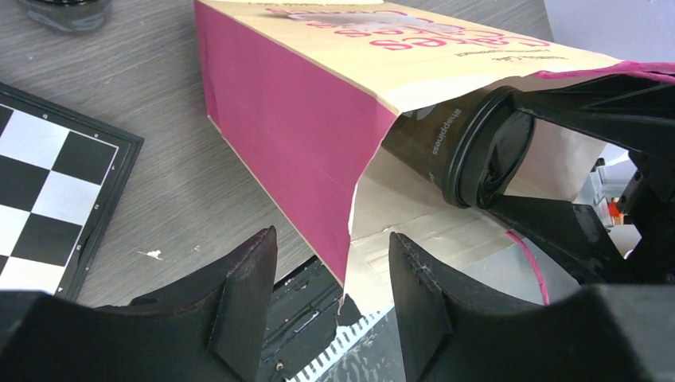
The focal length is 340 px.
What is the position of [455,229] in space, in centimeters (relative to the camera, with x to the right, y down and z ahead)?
(8.4, 2.6, 24.5)

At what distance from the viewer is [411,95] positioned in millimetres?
113

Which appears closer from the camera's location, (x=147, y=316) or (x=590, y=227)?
(x=147, y=316)

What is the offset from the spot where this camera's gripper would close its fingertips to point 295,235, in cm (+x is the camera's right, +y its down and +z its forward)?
(-4.6, 3.1, 25.3)

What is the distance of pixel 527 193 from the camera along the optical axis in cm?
26.7

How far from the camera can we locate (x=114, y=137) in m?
0.293

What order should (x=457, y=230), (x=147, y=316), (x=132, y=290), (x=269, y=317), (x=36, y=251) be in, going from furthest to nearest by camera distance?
(x=269, y=317) > (x=132, y=290) > (x=36, y=251) > (x=457, y=230) > (x=147, y=316)

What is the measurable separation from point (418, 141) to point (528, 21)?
55.8 cm

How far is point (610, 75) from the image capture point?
0.192 metres

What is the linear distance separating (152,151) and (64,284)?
13.3 cm

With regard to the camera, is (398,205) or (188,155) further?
(188,155)

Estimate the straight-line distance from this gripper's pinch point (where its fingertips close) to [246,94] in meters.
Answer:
0.121

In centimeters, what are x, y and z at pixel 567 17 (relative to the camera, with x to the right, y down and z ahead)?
(44.6, -34.2, 66.0)

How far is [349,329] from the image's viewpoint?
0.439 meters

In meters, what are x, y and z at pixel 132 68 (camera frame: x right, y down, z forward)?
(-0.190, -0.115, 0.316)

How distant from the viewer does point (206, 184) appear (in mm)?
351

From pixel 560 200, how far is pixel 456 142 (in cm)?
10.5

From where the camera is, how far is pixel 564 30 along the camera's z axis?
676 mm

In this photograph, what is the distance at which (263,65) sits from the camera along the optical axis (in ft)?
0.613

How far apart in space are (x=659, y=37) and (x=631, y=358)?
2.674ft

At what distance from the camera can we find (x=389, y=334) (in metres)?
0.471

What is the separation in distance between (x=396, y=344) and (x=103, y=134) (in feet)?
1.403

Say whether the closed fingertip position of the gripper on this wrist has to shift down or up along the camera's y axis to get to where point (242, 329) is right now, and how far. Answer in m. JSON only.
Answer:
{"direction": "down", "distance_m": 0.019}

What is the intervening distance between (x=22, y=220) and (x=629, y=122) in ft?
1.317

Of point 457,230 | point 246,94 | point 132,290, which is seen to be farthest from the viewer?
point 132,290

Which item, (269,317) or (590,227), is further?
(269,317)

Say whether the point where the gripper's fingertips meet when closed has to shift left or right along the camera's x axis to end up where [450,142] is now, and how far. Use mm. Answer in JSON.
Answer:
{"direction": "right", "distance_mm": 74}
